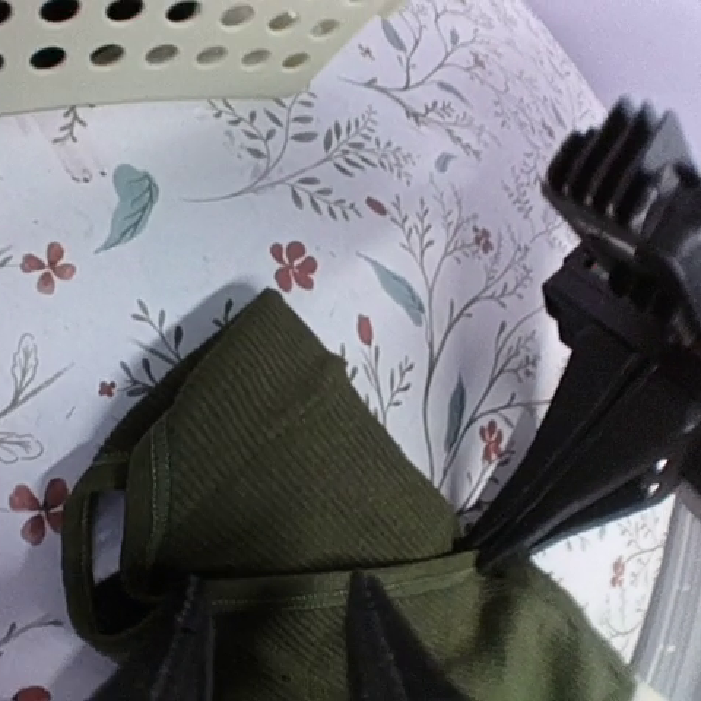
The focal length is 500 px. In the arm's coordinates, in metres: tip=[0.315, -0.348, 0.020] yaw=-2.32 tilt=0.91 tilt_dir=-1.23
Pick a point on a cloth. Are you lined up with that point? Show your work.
Cloth: at (267, 485)
Where the gripper would land if it went straight down: (264, 591)
Gap right in the picture: about 0.001 m
Gap up in the picture: about 0.024 m
Picture right, in the arm's axes = (cos(yaw), sin(yaw)) = (cos(-2.32), sin(-2.32)) = (-0.681, -0.732)
Picture up, in the arm's axes = (-sin(yaw), cos(yaw)) = (0.732, -0.681)
Move = gap right * picture right + gap up * picture up = 0.001 * (-0.681, -0.732) + 0.024 * (0.732, -0.681) = (0.017, -0.017) m
Goal = tip + move = (0.315, -0.348) + (0.017, -0.017) = (0.332, -0.365) m
Length of the move = sqrt(0.017^2 + (-0.017)^2) = 0.024 m
Lined up (within 0.02 m)? 0.024 >= 0.02, so no
